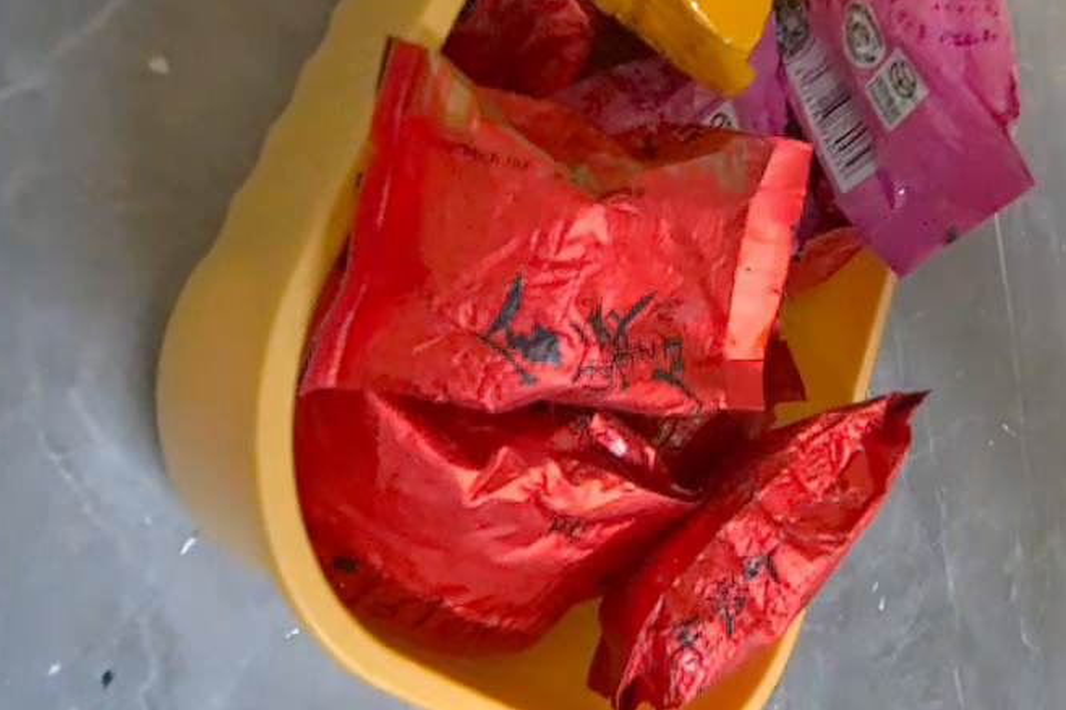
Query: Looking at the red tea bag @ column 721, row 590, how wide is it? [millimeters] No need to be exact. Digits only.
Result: 30
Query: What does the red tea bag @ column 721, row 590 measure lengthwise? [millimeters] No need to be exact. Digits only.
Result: 88
